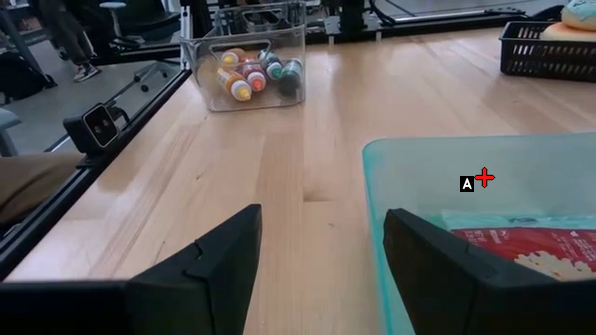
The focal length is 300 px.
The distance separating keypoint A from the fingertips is 17.0 cm.
